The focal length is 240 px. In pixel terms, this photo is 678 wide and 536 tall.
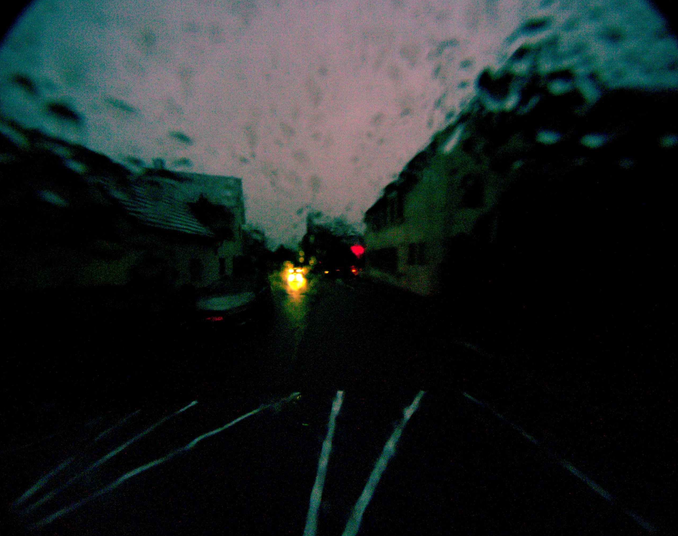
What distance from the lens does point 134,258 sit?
9.06 metres

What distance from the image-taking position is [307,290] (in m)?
18.5

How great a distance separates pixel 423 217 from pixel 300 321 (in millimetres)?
6720

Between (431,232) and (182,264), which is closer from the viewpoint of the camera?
(431,232)

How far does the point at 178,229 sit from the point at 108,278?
3943 millimetres

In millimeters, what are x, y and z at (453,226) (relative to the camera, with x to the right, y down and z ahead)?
(4620, -1661, 9667)

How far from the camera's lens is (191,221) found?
13.9 m

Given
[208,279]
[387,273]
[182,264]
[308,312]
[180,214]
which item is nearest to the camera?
[308,312]

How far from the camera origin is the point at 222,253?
16694 millimetres

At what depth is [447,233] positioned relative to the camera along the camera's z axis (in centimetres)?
785

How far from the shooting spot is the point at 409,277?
12.2 metres

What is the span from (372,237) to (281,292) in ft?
32.9

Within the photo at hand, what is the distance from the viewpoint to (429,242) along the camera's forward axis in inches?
385

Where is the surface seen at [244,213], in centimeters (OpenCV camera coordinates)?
(-986, -565, 2558)

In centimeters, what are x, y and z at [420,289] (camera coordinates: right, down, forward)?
(367, 98, 1078)

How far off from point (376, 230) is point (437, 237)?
11404mm

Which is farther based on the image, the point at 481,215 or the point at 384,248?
the point at 384,248

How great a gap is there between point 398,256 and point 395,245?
1003 mm

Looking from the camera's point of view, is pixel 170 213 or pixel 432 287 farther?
pixel 170 213

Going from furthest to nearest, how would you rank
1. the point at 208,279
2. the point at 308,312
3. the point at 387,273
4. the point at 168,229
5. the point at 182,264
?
the point at 387,273, the point at 208,279, the point at 182,264, the point at 168,229, the point at 308,312

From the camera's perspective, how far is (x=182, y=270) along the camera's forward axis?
1206 cm

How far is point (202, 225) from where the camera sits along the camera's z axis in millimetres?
15010

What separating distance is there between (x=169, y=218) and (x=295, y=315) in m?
8.21
